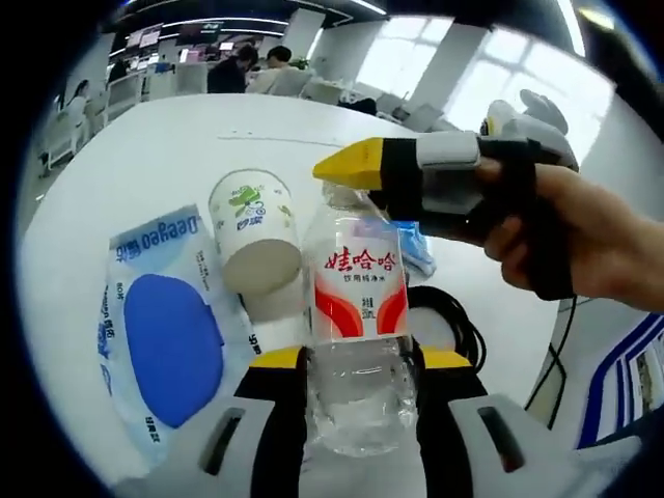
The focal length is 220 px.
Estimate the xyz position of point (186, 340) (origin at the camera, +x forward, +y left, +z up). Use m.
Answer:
(0.103, 0.108, -0.055)

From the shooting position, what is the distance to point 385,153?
92 mm

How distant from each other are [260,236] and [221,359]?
0.270 feet

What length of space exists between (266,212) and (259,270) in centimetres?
3.6

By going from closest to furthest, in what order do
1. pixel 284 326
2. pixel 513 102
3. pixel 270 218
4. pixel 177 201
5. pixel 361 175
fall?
pixel 361 175 < pixel 270 218 < pixel 284 326 < pixel 177 201 < pixel 513 102

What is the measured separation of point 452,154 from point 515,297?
35.5 cm

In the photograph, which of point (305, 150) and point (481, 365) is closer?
point (481, 365)

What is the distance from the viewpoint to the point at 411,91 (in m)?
2.487

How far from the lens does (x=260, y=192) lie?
0.131 meters

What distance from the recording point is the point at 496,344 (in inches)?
8.47

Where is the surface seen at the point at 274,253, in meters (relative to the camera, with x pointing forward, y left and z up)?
(0.123, 0.047, 0.001)

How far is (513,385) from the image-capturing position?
0.179 m

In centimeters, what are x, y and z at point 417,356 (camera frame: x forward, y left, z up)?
(9.6, -3.1, -4.9)

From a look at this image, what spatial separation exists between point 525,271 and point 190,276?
0.218 meters

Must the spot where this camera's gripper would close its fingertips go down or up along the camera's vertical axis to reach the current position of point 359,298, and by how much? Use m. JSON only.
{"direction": "up", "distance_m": 0.030}

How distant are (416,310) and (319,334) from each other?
0.133m

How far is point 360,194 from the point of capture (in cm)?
12.8

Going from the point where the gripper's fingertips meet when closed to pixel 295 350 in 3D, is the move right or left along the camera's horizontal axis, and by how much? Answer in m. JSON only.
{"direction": "left", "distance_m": 0.026}

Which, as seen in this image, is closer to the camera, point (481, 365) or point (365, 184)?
point (365, 184)

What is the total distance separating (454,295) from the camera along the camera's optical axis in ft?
0.813

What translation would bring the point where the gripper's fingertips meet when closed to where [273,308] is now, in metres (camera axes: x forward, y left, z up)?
(0.031, 0.058, 0.011)

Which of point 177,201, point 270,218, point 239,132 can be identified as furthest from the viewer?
point 239,132

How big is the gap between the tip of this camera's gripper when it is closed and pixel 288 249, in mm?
65

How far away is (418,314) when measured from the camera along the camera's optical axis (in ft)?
0.673

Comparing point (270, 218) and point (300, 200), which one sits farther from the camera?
point (300, 200)

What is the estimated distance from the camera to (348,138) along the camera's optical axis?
0.514 m

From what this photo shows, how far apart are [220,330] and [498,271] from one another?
0.417 metres
